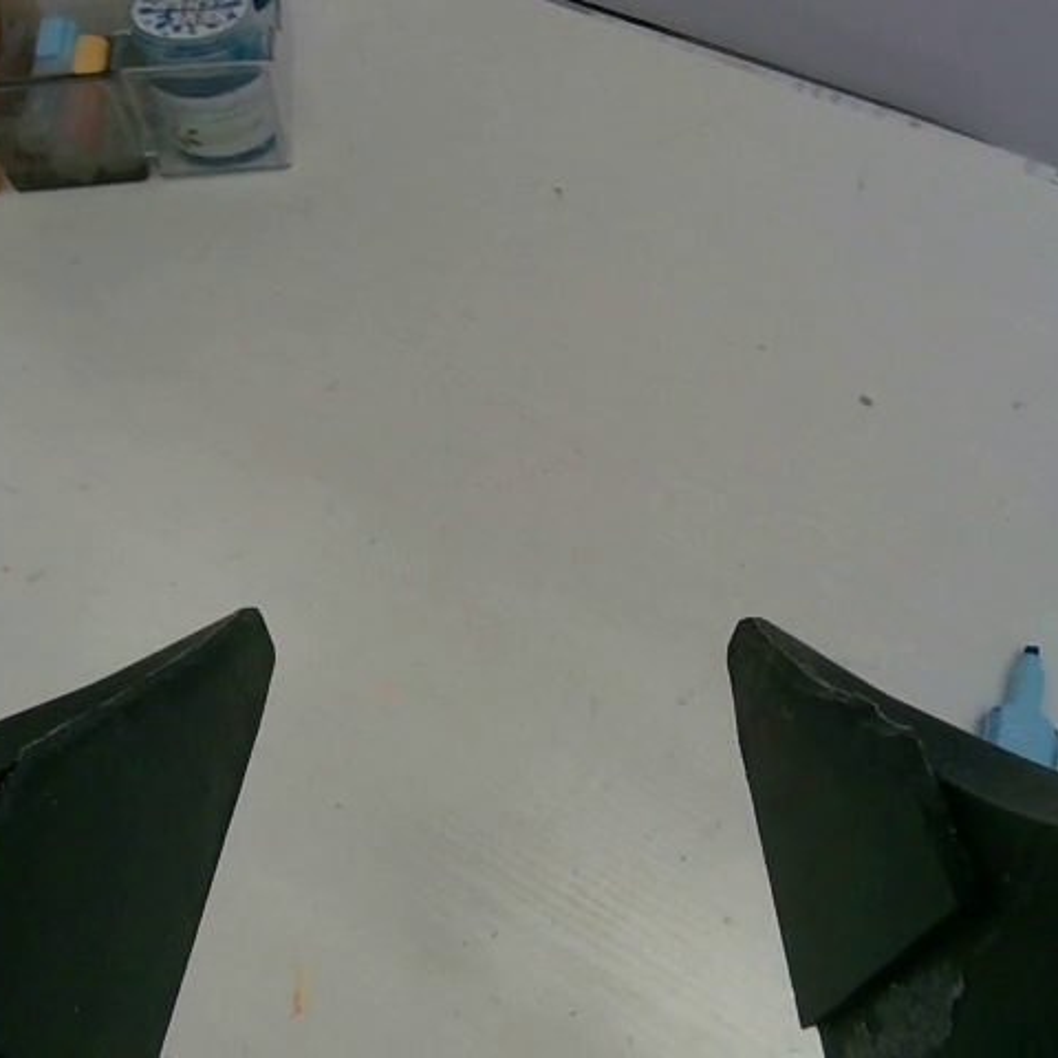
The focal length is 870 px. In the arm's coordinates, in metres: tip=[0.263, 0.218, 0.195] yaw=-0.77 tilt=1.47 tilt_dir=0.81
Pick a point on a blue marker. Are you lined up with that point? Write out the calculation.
Blue marker: at (1015, 726)
Spot straight below the gripper: (513, 874)
Error right in the picture ≈ 0.183 m
Error up in the picture ≈ 0.051 m
Picture right, in the arm's axes = (cos(yaw), sin(yaw)) = (cos(-0.77), sin(-0.77)) = (0.718, -0.696)
Picture up, in the arm's axes = (-sin(yaw), cos(yaw)) = (0.696, 0.718)
Move = error right × picture right + error up × picture up = 0.183 × (0.718, -0.696) + 0.051 × (0.696, 0.718) = (0.167, -0.091) m
Goal = tip + move = (0.263, 0.218) + (0.167, -0.091) = (0.430, 0.127) m
Distance to move = √(0.167² + (-0.091)²) = 0.190 m
Lined up (within 0.02 m)? 0.190 ≥ 0.02, so no
